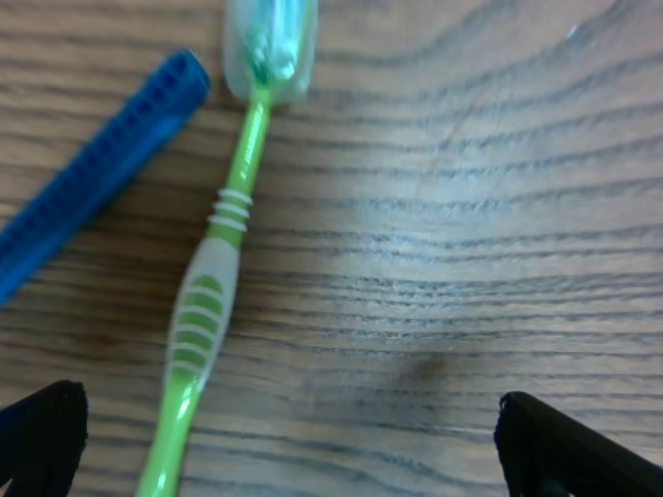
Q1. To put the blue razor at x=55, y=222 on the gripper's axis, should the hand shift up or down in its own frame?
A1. up

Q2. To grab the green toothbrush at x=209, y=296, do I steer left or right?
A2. left

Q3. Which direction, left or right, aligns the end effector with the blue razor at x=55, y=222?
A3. left

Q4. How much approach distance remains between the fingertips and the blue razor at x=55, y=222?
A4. 0.034 meters

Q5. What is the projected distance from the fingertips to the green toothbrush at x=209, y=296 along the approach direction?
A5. 0.022 meters

